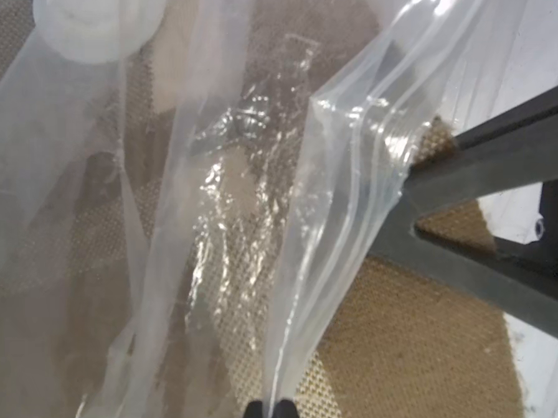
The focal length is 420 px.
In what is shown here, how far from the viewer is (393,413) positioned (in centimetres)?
13.8

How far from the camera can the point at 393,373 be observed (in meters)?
0.137

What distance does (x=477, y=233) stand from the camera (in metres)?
0.127

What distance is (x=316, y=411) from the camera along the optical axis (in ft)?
0.439
